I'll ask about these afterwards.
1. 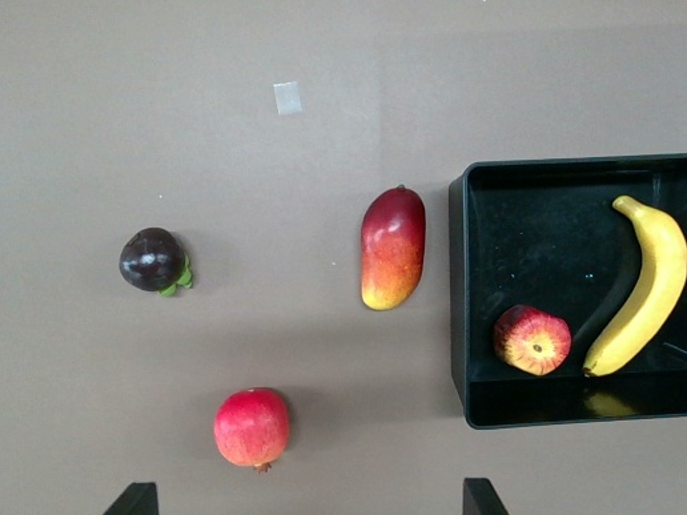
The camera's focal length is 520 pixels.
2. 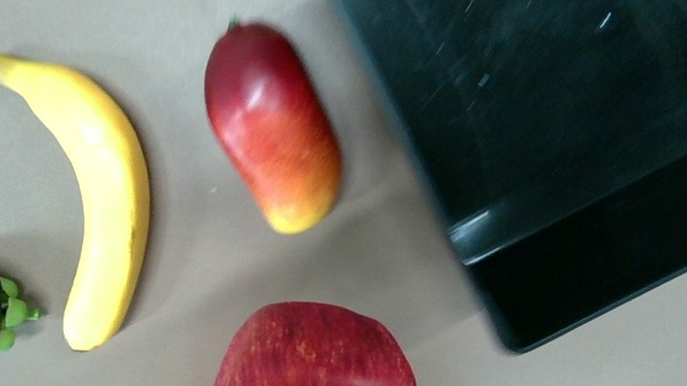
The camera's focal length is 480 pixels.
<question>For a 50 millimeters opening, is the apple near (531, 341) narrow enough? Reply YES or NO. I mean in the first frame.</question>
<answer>NO.</answer>
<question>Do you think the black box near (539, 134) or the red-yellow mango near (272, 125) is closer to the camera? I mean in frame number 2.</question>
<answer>The red-yellow mango.</answer>
